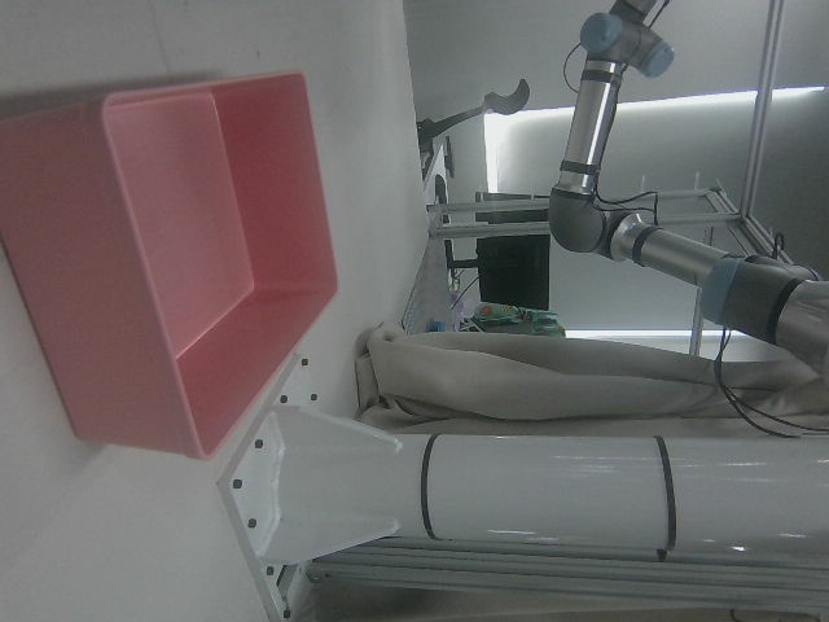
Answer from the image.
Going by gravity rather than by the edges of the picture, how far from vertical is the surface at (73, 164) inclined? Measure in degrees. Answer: 4
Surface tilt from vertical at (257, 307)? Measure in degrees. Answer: 3
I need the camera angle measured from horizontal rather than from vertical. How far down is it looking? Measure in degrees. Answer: 11
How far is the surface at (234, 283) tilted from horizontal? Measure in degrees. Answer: 1
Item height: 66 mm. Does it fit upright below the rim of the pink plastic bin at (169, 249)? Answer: Yes.
